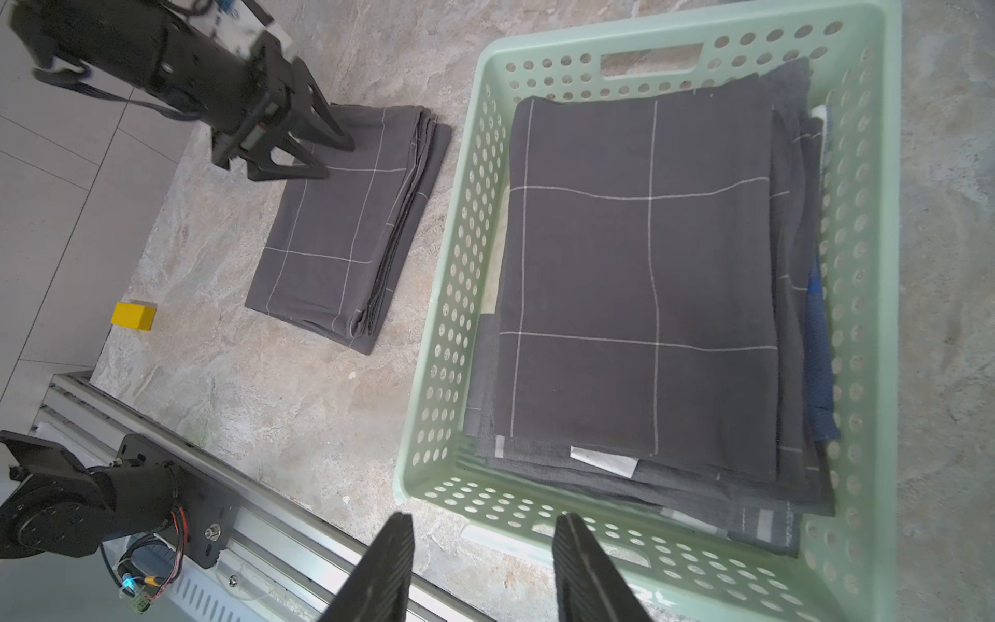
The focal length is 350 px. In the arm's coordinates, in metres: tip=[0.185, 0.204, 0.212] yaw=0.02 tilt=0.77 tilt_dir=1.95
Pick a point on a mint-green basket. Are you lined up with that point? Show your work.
Mint-green basket: pixel (463, 226)
Going straight down, the gripper lands at: (561, 459)
Error right in the picture ≈ -0.065 m
Error up in the picture ≈ 0.161 m
Picture right, in the arm's axes = (cos(yaw), sin(yaw)) = (cos(0.02), sin(0.02)) = (1.000, 0.020)
Picture up, in the arm's axes = (-sin(yaw), cos(yaw)) = (-0.020, 1.000)
Move = error right × picture right + error up × picture up = -0.065 × (1.000, 0.020) + 0.161 × (-0.020, 1.000) = (-0.068, 0.160) m
Target = tip + move = (0.185, 0.204) + (-0.068, 0.160) = (0.117, 0.364) m
Distance to move = √((-0.068)² + 0.160²) = 0.174 m
Lined up (within 0.02 m)? 0.174 ≥ 0.02, so no
